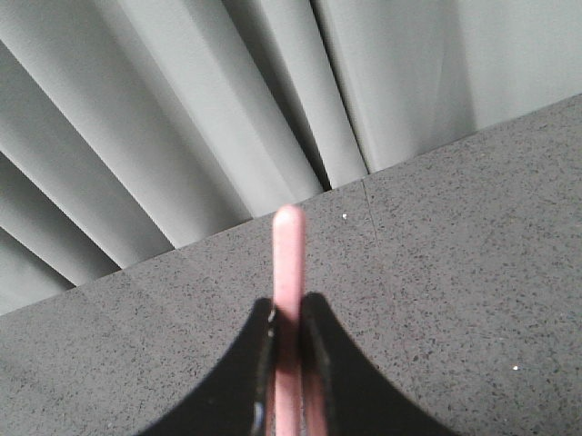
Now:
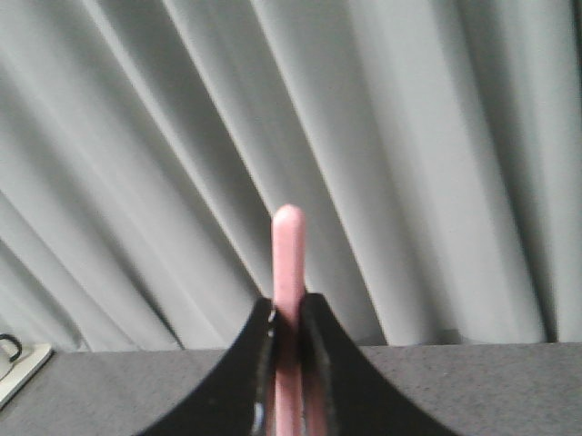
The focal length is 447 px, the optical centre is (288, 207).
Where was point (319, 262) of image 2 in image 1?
[62, 169]
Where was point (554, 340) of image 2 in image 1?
[331, 189]
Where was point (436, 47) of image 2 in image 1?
out of view
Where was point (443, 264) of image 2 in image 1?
[202, 135]
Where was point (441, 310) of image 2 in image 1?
[224, 193]
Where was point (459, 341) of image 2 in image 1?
[249, 221]
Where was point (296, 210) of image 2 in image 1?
moved
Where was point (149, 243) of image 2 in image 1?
out of view
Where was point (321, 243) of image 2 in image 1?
[56, 145]
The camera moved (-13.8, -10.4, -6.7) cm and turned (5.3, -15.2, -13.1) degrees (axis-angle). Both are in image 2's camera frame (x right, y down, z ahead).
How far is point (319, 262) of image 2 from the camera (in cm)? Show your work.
In image 1: (62, 169)
Lens distortion: small
With the camera's turn undone = (62, 169) rotated by (-5.3, 15.2, 13.1) degrees = (205, 179)
Shift in x = 205 − 319 = -114 px
Pixels from centre = 205 − 288 = -83 px
Depth = (focal length × move right − pixels from centre × move ahead) / shift = (447 × (-13.8) − (-83) × (-6.7)) / (-114) = (-6168.6 − 556.1) / (-114) = -6724.7 / (-114) = 59.0 cm
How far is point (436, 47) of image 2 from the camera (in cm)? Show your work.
In image 1: out of view, so can't triangulate
Depth ≈ 39.0 cm
